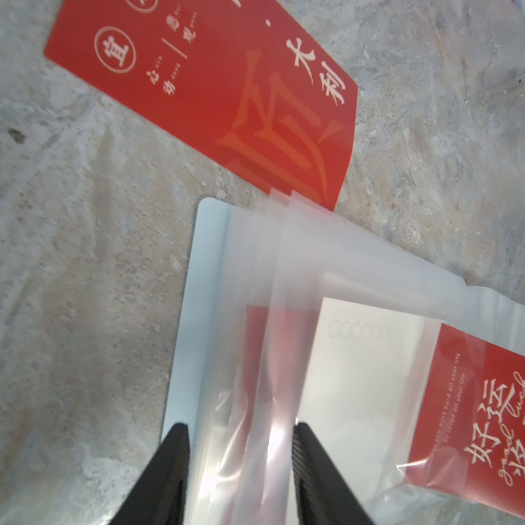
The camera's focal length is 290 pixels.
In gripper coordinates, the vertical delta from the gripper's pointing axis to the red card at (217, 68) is 10.3 cm up.
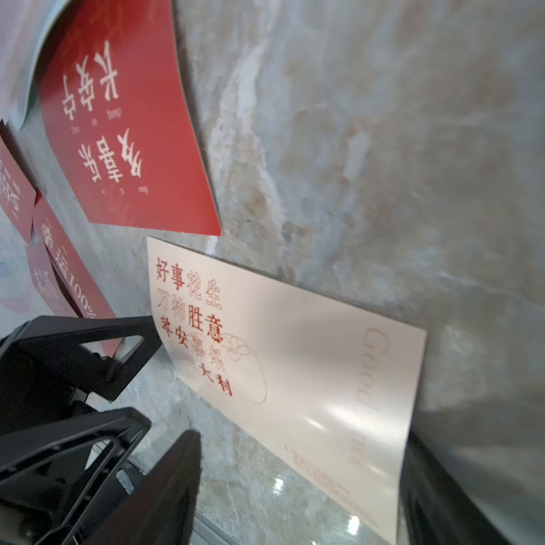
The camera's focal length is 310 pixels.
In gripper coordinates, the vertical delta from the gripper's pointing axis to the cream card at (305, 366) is 0.7 cm up.
